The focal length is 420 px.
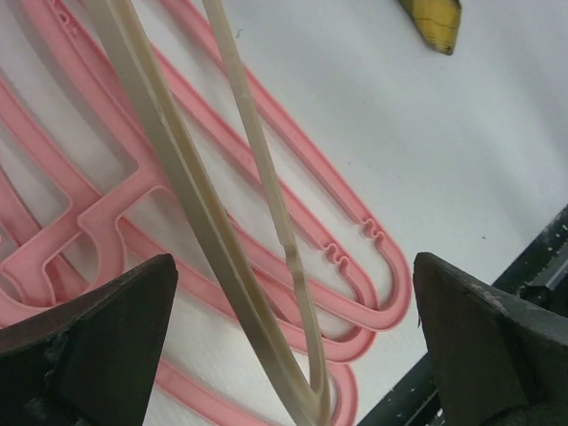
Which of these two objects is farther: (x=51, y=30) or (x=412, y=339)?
(x=412, y=339)

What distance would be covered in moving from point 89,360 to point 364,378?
0.892ft

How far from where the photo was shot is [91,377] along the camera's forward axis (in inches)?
3.56

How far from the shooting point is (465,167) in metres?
0.40

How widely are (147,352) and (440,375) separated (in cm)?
8.7

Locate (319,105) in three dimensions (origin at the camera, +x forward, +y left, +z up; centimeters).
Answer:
(34.5, -2.9, 9.0)

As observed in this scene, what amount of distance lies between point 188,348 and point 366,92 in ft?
0.84

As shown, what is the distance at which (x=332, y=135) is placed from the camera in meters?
0.35

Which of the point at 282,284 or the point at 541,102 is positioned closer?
the point at 282,284

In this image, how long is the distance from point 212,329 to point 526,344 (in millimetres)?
232

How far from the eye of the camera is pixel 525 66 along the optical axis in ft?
1.54

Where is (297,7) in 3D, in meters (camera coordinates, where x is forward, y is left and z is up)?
(0.354, -0.012, 0.177)

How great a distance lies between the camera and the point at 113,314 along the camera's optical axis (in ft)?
0.33

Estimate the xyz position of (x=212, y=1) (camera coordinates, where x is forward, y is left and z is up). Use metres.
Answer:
(0.317, 0.055, 0.162)

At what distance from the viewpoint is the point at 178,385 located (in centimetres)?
26.5

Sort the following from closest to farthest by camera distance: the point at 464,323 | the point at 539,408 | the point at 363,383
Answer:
the point at 539,408 → the point at 464,323 → the point at 363,383

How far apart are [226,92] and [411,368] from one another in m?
0.27

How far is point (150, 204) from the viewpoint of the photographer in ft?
0.88

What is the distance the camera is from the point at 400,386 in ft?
1.10

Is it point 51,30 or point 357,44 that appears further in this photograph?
point 357,44

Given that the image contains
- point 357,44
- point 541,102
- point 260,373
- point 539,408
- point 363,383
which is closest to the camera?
point 539,408

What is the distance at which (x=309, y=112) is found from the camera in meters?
0.34

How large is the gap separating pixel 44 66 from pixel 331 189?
212mm
